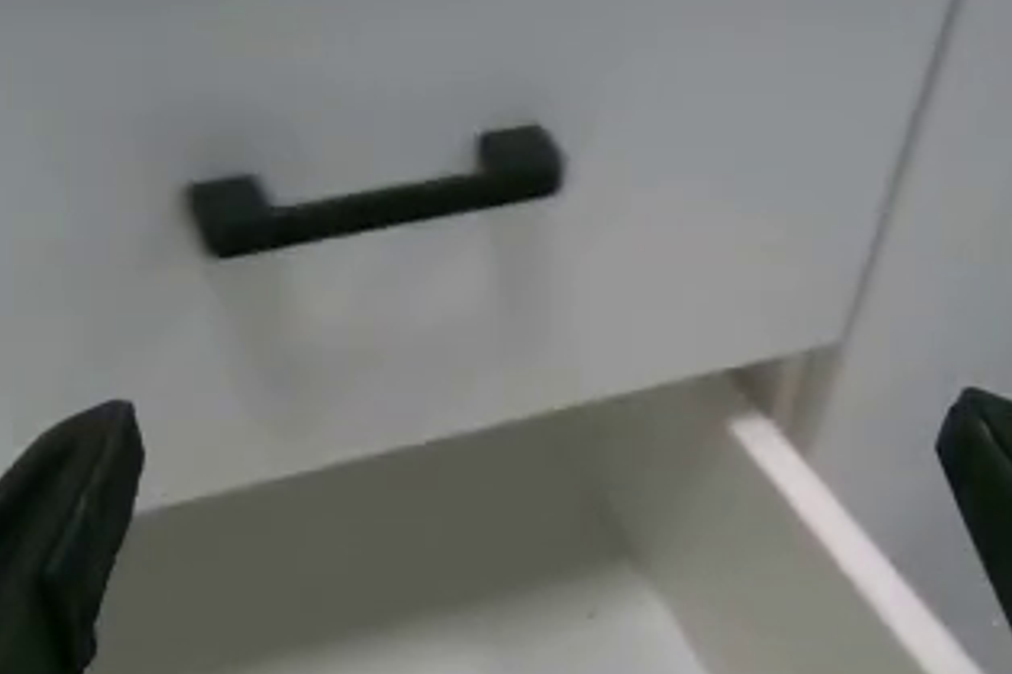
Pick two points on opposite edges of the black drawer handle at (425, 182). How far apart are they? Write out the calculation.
True size ≈ 10.2 cm
Endpoints: (194, 223), (562, 159)
Size in pixels = sqrt((562 - 194)^2 + (223 - 159)^2) = 374 px
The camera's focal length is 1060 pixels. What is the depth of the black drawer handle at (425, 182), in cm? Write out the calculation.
Depth = focal length * true size / size in pixels = 1060 * 10.2 / 374 = 28.9 cm
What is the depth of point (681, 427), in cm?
47.2
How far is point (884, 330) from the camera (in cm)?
42.3
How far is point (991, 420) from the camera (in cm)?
11.6
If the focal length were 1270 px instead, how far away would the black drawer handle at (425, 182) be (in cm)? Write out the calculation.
Depth = focal length * true size / size in pixels = 1270 * 10.2 / 374 = 34.6 cm
